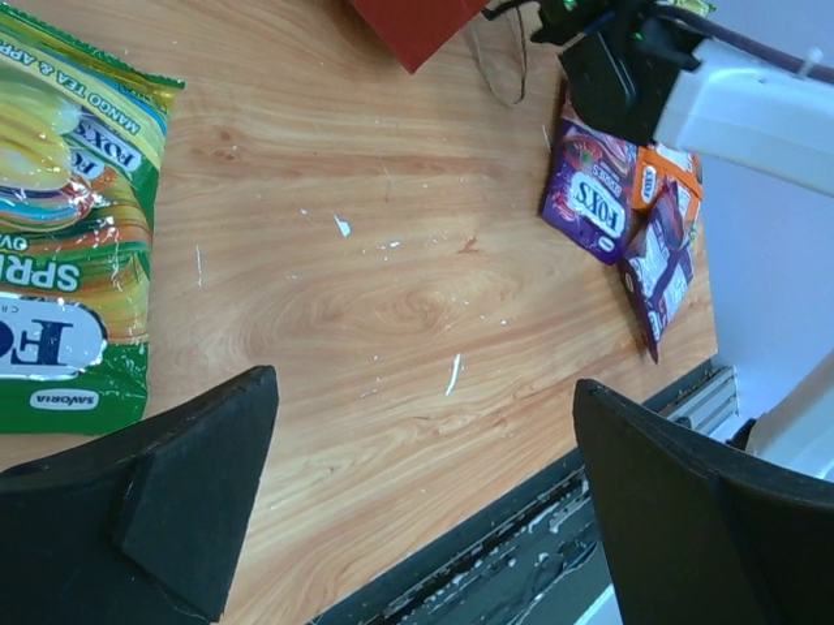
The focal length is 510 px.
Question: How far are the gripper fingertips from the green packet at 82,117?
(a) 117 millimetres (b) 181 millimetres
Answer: b

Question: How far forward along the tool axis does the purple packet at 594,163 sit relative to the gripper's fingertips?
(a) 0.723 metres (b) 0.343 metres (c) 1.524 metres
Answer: b

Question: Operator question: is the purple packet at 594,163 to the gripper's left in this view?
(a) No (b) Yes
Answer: a

